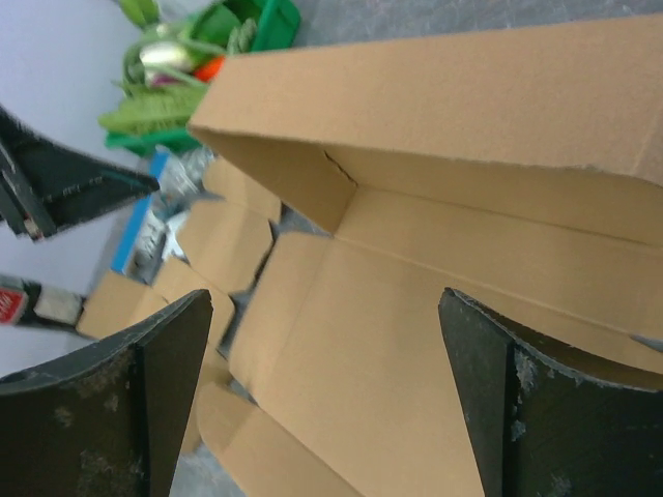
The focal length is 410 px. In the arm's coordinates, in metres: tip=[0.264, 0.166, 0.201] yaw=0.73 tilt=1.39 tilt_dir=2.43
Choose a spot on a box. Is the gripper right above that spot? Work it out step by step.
Box: pixel (505, 159)
Spot straight below the gripper: (478, 370)
Offset right in the image ≈ 0.070 m
Offset up in the image ≈ 0.032 m
Image right, in the arm's axes = (cos(yaw), sin(yaw)) = (cos(0.73), sin(0.73)) = (0.745, 0.667)
Image up, in the arm's axes = (-sin(yaw), cos(yaw)) = (-0.667, 0.745)
Move = offset right × image right + offset up × image up = 0.070 × (0.745, 0.667) + 0.032 × (-0.667, 0.745) = (0.031, 0.071) m
New position = tip + move = (0.264, 0.166) + (0.031, 0.071) = (0.295, 0.237) m
Length of the move = √(0.031² + 0.071²) = 0.077 m
Lined up (within 0.02 m)? 0.077 ≥ 0.02, so no
